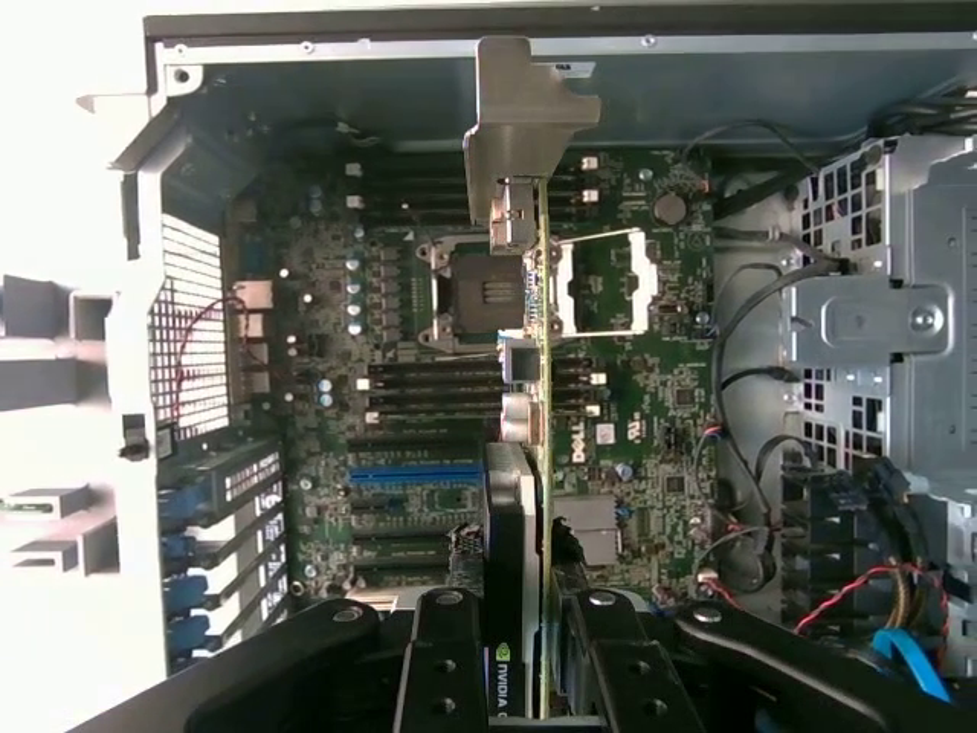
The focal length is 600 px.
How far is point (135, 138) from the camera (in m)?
0.24
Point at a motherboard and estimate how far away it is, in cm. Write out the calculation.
Position in the image: (391, 327)
Edges: (249, 377), (707, 377)
Size in pixels = 707 − 249 = 458 px
Real size ≈ 29.6 cm
Depth = focal length × real size ÷ size in pixels = 600 × 29.6 ÷ 458 = 38.8 cm
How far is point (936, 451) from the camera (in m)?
0.32
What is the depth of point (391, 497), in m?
0.40
